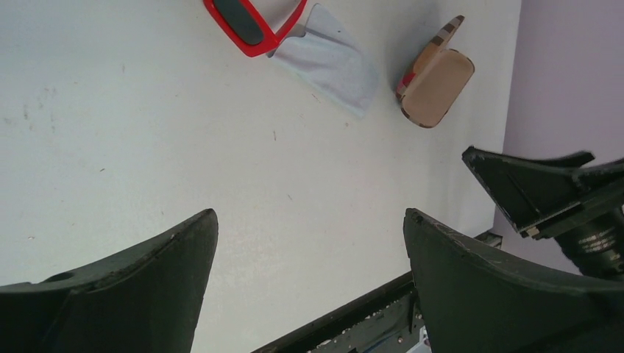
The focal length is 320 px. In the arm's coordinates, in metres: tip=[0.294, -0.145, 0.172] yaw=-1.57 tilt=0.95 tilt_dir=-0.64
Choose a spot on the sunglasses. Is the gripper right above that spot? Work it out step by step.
Sunglasses: at (246, 22)
Going straight down, the gripper lands at: (189, 174)
Gap right in the picture ≈ 0.042 m
Gap up in the picture ≈ 0.124 m
Picture right, in the arm's axes = (cos(yaw), sin(yaw)) = (cos(-1.57), sin(-1.57)) = (0.001, -1.000)
Picture up, in the arm's axes = (-sin(yaw), cos(yaw)) = (1.000, 0.001)
Move = gap right × picture right + gap up × picture up = 0.042 × (0.001, -1.000) + 0.124 × (1.000, 0.001) = (0.124, -0.042) m
New position = tip + move = (0.294, -0.145) + (0.124, -0.042) = (0.418, -0.187) m
Distance to move = √(0.124² + (-0.042)²) = 0.131 m
Lined up (within 0.02 m)? 0.131 ≥ 0.02, so no
